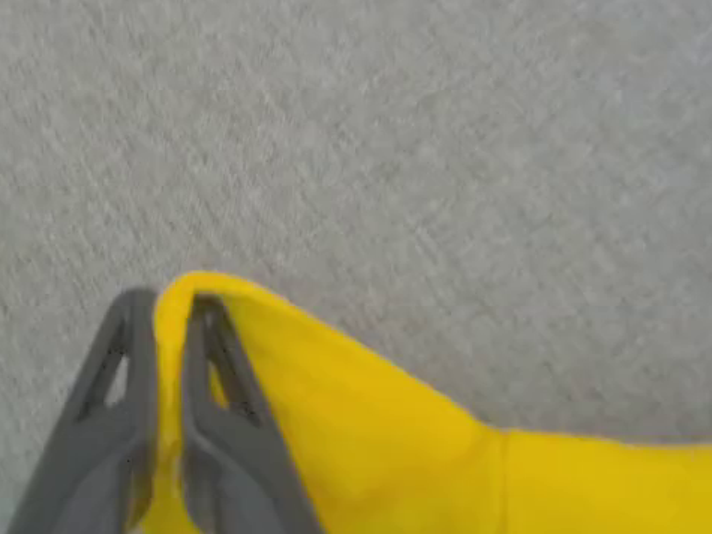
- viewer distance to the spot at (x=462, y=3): 17.0 cm
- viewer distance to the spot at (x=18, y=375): 14.0 cm
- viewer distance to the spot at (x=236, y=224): 15.1 cm
